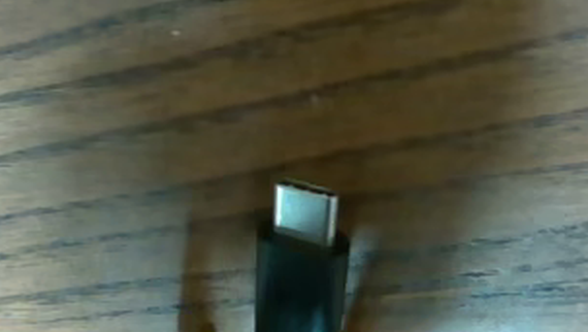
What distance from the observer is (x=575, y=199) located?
8.0 centimetres

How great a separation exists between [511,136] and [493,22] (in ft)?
0.048

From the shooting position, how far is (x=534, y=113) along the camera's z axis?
0.076 m

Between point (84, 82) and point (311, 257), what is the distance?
3.7 centimetres

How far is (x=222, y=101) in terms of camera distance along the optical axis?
79mm

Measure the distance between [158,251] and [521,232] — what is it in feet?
0.163

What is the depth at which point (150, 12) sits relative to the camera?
7.4cm

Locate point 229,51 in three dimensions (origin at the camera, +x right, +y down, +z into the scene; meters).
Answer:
(-0.008, -0.014, 0.076)

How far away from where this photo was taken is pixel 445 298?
0.089m

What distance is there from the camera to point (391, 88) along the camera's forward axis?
7.6 cm

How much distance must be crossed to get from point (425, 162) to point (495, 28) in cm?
1.8

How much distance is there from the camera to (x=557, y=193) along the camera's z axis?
8.0 cm

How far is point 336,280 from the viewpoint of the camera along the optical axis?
8.4 cm

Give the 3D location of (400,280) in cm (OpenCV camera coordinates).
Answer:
(1.5, 1.6, 8.8)

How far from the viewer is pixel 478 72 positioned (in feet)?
0.243

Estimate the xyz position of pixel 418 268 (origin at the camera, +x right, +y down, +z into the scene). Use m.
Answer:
(0.017, 0.014, 0.087)

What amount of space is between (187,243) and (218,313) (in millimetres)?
13
